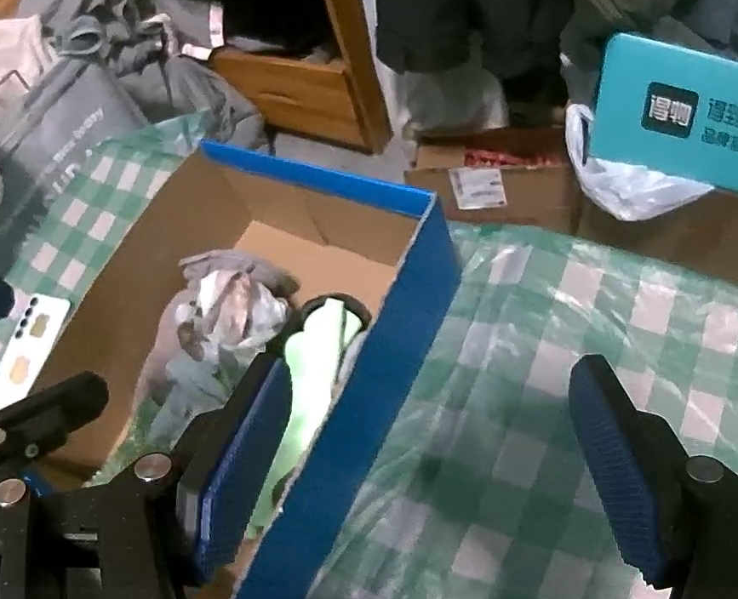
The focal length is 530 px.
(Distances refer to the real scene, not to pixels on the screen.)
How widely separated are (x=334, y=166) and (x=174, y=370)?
2.478ft

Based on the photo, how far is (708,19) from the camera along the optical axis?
0.374 meters

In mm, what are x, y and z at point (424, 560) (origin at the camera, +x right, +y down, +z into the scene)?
(31, 171, 312)

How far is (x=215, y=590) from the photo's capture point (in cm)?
32.8

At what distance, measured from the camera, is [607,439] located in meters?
0.092

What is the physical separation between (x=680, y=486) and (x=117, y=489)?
0.093 metres

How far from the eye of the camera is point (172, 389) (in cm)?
37.4

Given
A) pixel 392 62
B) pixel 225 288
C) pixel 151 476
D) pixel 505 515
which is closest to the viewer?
pixel 151 476

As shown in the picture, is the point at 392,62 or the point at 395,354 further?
the point at 392,62

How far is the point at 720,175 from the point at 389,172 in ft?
2.141

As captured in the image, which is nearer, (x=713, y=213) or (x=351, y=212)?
(x=351, y=212)

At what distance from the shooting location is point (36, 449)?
136 millimetres

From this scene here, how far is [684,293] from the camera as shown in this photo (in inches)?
13.64

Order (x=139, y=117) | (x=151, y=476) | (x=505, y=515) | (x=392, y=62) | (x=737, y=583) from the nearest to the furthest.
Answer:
(x=737, y=583) < (x=151, y=476) < (x=505, y=515) < (x=392, y=62) < (x=139, y=117)

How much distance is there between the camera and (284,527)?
25.6 cm

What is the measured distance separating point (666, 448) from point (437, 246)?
0.266 m

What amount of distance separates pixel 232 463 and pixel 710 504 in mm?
79

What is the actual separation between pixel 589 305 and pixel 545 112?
565 mm

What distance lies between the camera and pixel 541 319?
37.1cm

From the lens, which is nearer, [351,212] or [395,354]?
[395,354]

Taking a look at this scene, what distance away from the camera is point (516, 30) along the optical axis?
0.506 metres

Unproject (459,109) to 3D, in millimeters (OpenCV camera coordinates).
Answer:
(146, -314, 820)

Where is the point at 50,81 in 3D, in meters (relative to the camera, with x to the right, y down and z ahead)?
(-0.434, -0.269, 0.562)
